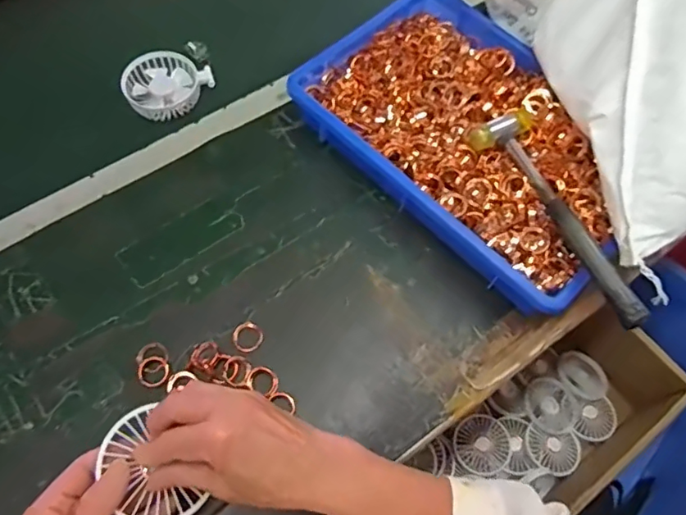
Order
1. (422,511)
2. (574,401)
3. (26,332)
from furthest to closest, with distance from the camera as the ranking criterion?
(574,401)
(26,332)
(422,511)

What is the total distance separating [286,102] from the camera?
635 mm

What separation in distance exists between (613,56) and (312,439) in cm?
43.2

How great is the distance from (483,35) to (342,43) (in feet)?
0.57

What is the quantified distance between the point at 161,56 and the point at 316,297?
1.217 feet

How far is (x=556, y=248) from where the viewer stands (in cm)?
50.3

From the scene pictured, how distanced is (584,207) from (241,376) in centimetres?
36.8

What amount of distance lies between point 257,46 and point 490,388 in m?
0.53

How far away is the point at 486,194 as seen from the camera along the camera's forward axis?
1.711 feet

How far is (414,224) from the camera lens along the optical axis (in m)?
0.57

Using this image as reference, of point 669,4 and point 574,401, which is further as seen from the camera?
point 574,401

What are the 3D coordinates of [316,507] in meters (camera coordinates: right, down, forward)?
(-0.018, 0.167, 0.352)

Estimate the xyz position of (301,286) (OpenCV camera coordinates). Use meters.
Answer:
(-0.043, 0.030, 0.536)

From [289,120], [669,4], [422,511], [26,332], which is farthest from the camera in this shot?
[289,120]

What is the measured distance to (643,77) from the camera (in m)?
0.46

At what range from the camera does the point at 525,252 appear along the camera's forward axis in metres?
0.50

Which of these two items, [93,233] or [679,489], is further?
[679,489]

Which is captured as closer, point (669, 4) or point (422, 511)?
point (422, 511)

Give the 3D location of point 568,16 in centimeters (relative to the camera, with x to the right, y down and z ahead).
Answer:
(23.2, -24.8, 54.2)

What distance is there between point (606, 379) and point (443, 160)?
55.2 centimetres

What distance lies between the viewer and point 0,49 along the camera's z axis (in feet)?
2.34

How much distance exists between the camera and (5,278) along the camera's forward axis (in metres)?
0.53

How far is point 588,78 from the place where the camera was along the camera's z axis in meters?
0.51
